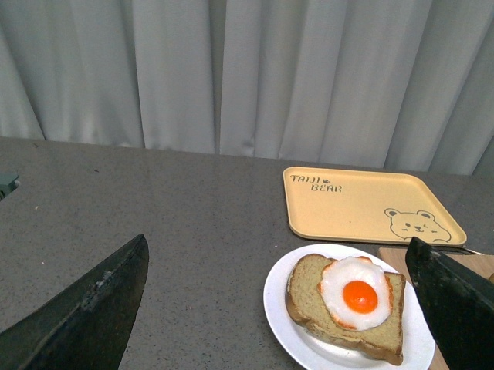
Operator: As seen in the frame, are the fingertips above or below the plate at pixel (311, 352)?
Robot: above
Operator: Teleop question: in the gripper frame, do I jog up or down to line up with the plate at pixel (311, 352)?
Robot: down
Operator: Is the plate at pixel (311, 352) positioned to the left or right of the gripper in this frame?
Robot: right
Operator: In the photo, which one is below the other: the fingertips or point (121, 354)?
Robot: point (121, 354)
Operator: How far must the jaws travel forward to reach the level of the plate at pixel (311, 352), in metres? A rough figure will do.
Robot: 0.12 m
